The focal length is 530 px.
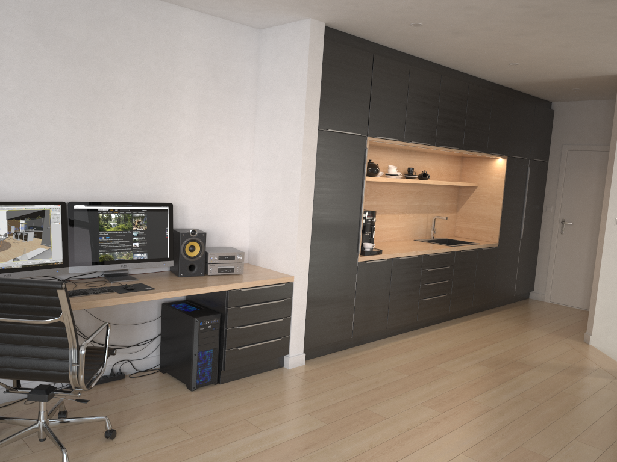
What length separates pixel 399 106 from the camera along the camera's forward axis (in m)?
4.82

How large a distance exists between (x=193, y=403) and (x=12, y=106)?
7.11ft

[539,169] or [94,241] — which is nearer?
[94,241]

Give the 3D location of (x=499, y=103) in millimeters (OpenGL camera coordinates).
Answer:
(2173, 1452, -6088)

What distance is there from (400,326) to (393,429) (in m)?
2.07

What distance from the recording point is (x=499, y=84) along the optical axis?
613 centimetres

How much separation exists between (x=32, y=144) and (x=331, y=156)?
2.13m

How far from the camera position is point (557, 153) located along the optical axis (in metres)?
7.15

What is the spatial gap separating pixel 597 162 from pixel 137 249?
19.2 ft

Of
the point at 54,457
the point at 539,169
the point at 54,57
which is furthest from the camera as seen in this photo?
the point at 539,169

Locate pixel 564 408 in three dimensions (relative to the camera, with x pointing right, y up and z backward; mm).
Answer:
(1833, -1276, -3830)

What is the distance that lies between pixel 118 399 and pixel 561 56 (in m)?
4.48

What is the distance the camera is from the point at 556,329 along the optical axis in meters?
5.95

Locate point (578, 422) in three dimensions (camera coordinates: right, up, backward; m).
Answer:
(1.83, -1.30, -3.62)

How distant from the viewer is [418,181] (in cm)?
576

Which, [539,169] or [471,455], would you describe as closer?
[471,455]

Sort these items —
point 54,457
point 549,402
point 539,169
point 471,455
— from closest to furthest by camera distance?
point 54,457 → point 471,455 → point 549,402 → point 539,169

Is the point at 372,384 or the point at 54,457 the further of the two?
the point at 372,384

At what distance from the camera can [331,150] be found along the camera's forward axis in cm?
429

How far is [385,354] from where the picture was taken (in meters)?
4.75

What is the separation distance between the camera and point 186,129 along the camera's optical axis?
4029 mm

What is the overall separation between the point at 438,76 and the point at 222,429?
12.4ft

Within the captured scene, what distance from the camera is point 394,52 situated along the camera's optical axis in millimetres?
4762
